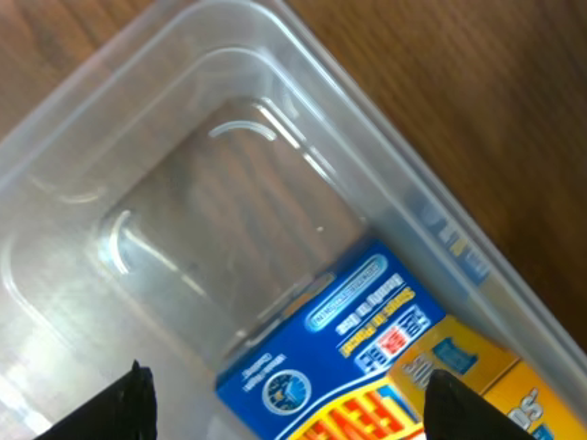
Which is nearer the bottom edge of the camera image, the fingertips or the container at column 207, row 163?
the fingertips
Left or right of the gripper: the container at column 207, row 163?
left
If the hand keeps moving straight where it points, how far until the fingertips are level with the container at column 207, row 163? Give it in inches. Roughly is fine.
6
